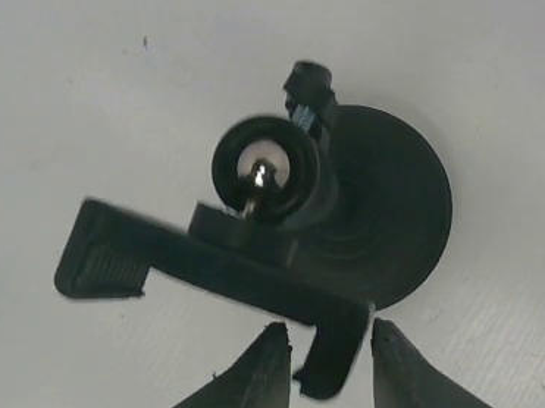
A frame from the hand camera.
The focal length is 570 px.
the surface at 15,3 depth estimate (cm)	37.2
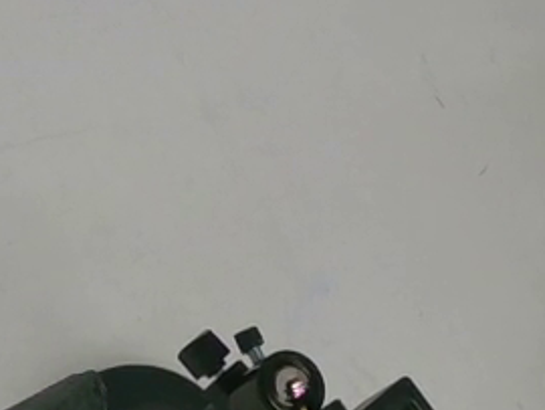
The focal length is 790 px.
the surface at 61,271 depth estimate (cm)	44.7
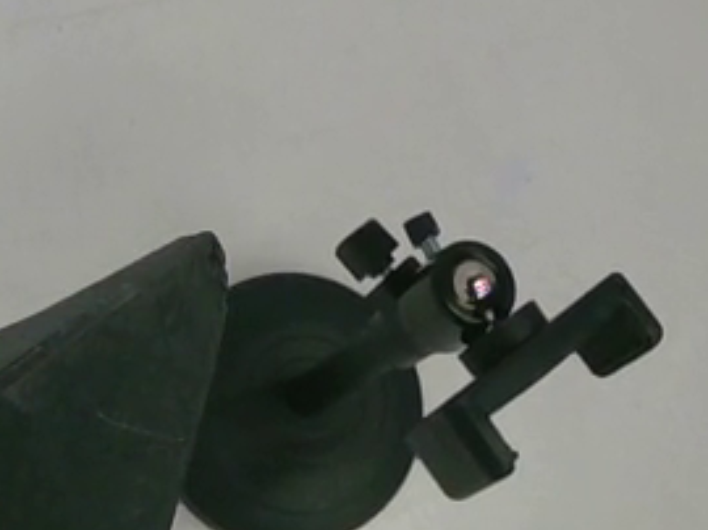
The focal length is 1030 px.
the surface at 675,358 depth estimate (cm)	52.7
